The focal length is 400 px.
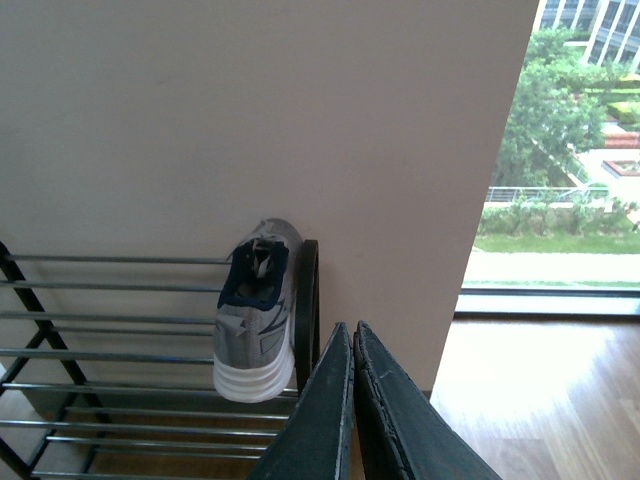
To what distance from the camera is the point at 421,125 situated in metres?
0.485

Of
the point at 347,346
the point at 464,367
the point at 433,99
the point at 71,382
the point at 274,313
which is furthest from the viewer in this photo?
the point at 464,367

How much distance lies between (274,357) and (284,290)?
0.069 metres

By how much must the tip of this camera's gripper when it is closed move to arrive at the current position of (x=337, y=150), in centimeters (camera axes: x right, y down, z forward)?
(1.4, -14.2, 40.6)

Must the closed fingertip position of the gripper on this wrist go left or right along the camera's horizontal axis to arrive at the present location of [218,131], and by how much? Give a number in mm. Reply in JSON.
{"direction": "left", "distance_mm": 135}

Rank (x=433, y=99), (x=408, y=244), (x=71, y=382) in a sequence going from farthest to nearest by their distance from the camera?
(x=71, y=382) > (x=408, y=244) > (x=433, y=99)

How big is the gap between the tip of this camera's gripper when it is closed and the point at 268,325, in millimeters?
272

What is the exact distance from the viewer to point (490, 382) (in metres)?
1.012

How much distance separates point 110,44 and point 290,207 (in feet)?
0.926

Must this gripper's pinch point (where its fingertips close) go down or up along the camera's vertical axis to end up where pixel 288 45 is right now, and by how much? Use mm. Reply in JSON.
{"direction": "up", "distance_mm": 242}

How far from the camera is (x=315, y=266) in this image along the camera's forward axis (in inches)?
20.16

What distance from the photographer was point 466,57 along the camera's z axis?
43.7 centimetres

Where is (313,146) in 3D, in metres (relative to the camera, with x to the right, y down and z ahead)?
(-0.009, -0.124, 0.504)

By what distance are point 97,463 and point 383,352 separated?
3.222 feet

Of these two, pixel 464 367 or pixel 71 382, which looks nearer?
pixel 71 382

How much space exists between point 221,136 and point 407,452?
49.0cm

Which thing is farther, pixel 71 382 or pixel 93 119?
pixel 71 382

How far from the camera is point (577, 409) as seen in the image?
3.087 ft

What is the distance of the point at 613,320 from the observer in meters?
1.179

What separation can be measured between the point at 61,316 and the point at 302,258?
463 millimetres

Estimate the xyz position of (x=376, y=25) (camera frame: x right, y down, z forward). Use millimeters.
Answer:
(60, -234, 422)

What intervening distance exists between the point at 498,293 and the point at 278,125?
105.5 centimetres

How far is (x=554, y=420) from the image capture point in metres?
0.919

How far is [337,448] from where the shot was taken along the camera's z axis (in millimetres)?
60

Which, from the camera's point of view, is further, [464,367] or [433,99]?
[464,367]

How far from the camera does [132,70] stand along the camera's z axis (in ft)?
1.495

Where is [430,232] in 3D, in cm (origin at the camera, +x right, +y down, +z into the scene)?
(16.0, -1.8, 57.8)
